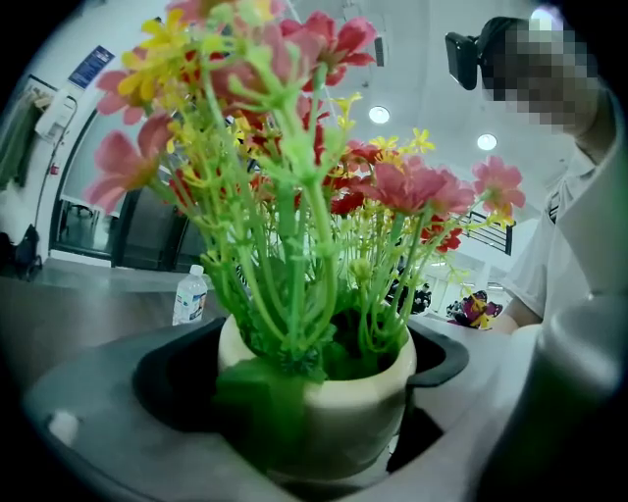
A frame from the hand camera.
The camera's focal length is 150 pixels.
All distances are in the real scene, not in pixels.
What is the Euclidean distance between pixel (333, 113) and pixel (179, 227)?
Approx. 411cm.
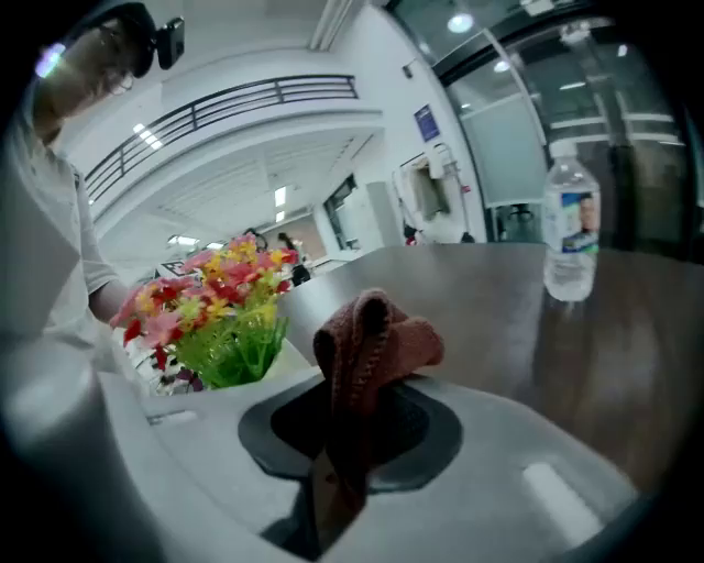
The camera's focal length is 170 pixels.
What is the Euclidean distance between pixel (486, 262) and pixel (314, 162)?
Approx. 384cm.
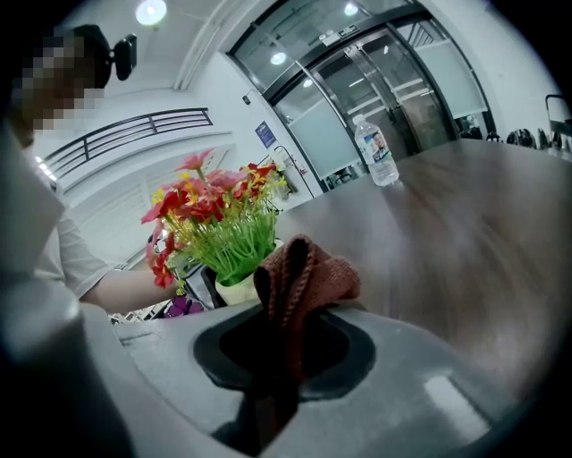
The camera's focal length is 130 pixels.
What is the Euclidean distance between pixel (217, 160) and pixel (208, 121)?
Approx. 94cm.
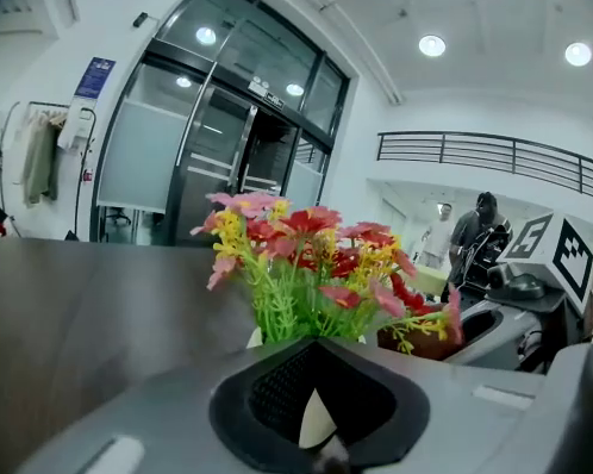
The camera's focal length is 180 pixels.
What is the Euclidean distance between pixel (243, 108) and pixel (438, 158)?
Approx. 370cm.
